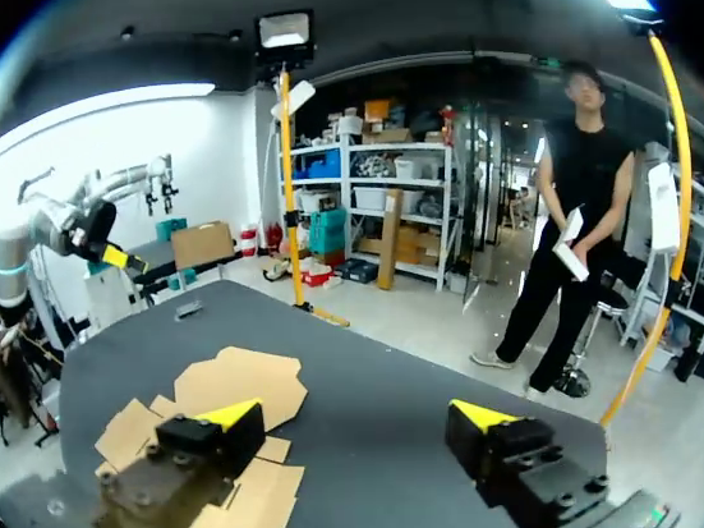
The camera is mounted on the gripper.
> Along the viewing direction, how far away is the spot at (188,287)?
About 102.0 inches
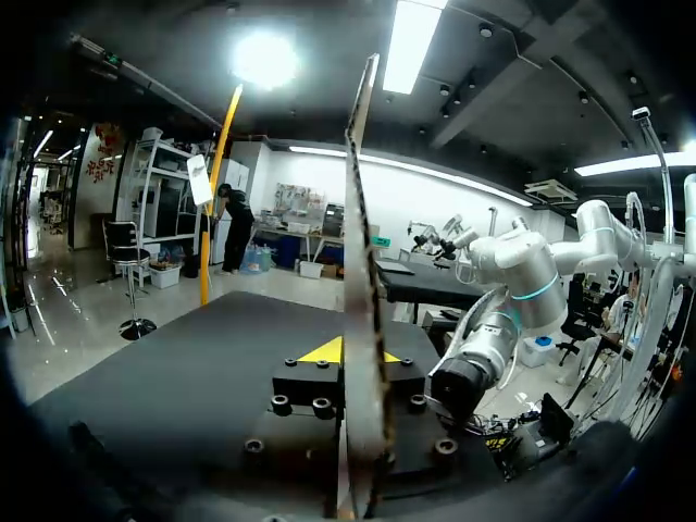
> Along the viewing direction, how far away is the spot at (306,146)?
About 173.4 inches
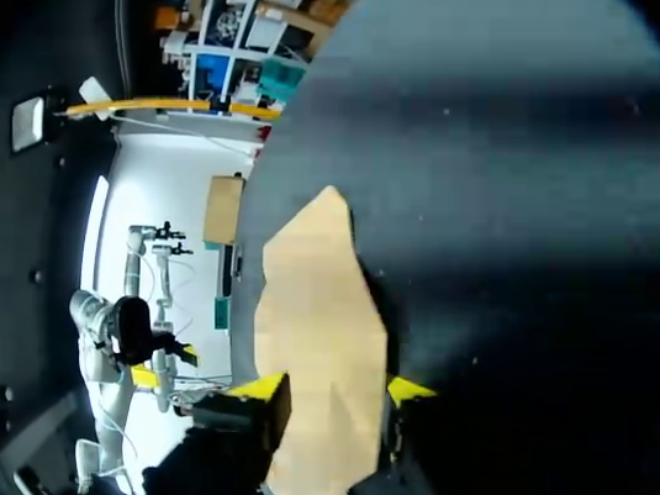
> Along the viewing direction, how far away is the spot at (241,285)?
About 21.8 inches
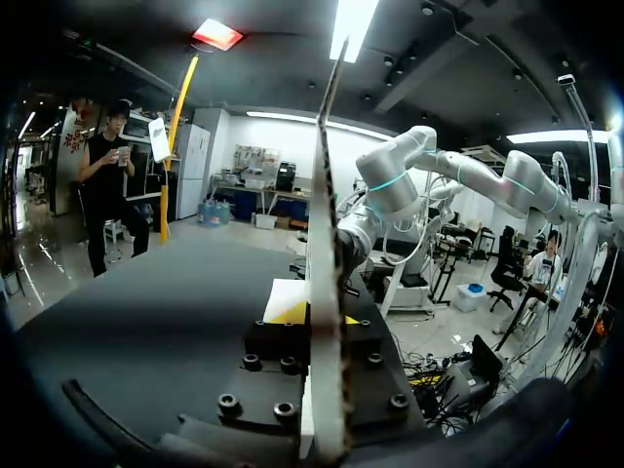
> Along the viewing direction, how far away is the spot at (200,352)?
About 9.1 inches
